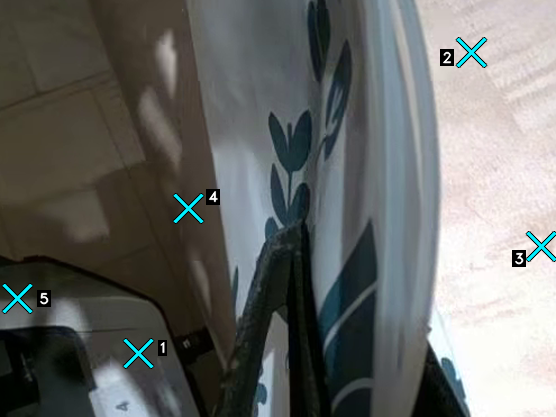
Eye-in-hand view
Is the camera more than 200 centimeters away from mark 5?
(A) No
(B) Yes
(A) No
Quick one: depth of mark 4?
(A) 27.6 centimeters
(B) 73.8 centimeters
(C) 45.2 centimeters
(A) 27.6 centimeters
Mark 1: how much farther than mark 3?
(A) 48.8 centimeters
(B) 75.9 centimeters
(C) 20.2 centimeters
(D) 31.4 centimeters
(A) 48.8 centimeters
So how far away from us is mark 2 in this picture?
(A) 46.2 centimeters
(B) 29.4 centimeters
(B) 29.4 centimeters
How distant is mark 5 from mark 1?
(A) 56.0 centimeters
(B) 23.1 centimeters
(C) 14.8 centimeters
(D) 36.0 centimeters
(C) 14.8 centimeters
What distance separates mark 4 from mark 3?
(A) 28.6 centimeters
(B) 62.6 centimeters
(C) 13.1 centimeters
(C) 13.1 centimeters
